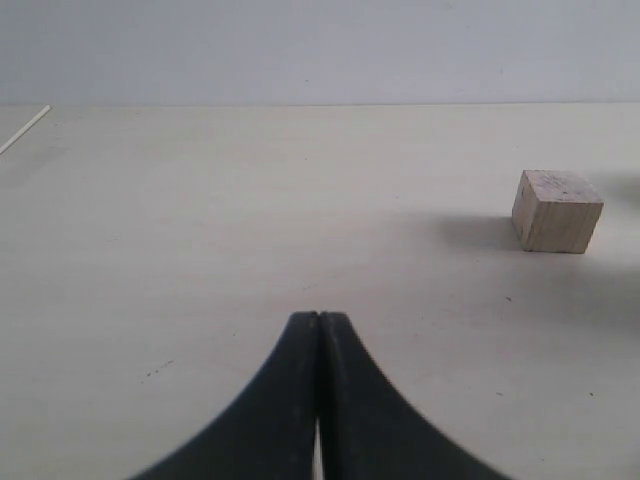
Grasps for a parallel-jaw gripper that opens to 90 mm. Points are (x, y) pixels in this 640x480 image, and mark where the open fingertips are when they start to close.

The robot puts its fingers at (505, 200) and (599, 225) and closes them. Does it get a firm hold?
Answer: Yes

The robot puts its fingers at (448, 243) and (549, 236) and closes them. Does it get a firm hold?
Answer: No

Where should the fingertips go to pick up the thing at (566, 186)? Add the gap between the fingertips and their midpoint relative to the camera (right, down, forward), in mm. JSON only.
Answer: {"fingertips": [[503, 203], [603, 228]], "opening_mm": 78, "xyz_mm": [196, -2, 417]}

